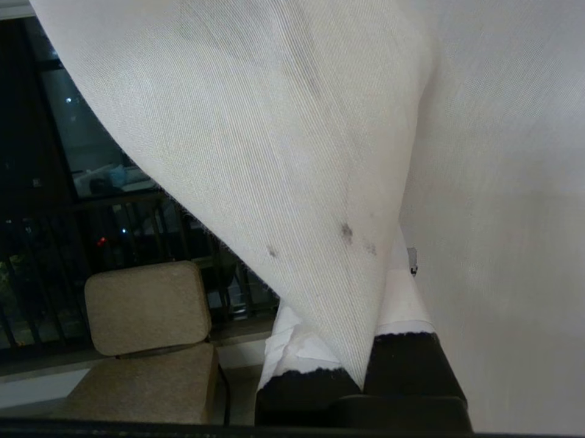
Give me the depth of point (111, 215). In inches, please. 80.5
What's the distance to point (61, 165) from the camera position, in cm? 195.8
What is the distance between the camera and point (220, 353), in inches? 85.6
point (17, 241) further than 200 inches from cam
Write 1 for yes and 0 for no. 0
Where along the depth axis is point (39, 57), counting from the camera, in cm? 182.1
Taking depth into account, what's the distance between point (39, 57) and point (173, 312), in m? 1.333
